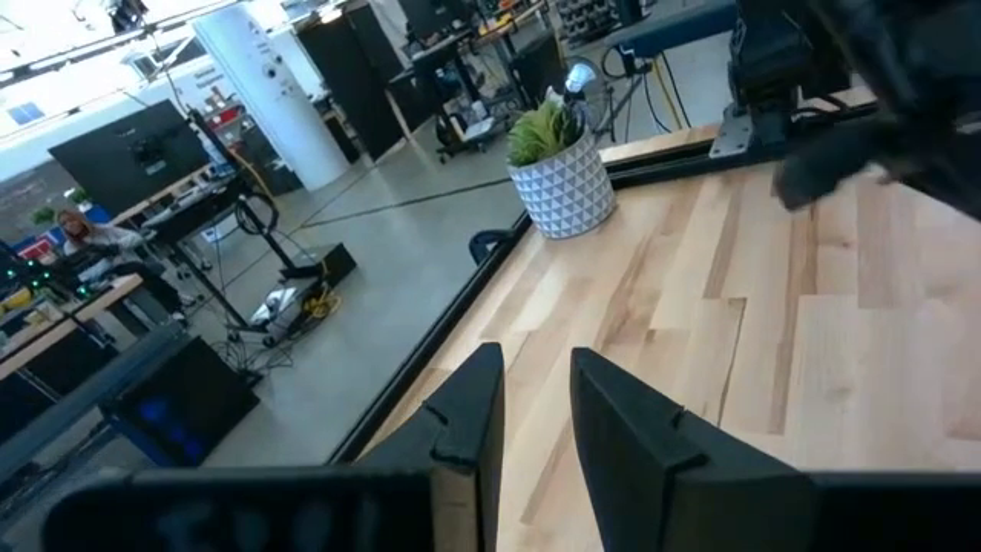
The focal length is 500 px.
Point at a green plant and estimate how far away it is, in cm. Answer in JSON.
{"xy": [546, 131], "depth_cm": 69.7}
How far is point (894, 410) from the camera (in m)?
0.33
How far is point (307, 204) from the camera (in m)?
5.47
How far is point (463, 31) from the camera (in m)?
4.21
